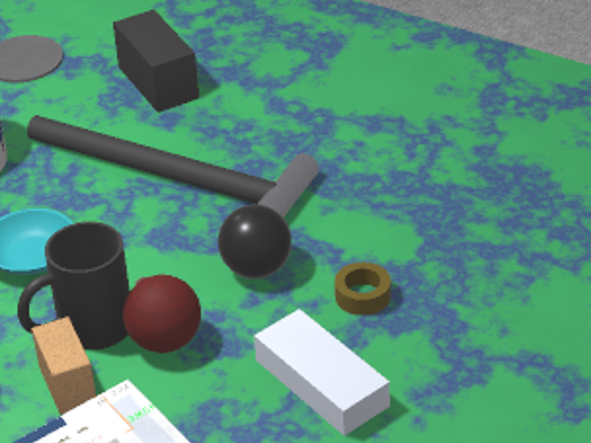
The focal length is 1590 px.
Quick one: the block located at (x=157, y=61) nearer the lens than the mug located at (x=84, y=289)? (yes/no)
no
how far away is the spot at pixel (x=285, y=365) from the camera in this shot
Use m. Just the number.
1.32
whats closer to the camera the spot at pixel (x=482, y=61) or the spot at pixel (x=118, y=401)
spot at pixel (x=118, y=401)
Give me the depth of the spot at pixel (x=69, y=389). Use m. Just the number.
1.31
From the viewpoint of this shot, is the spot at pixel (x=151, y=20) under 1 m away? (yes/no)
no
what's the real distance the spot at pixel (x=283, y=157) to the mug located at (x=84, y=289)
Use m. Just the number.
0.32
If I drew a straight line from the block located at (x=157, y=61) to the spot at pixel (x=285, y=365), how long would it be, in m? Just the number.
0.43
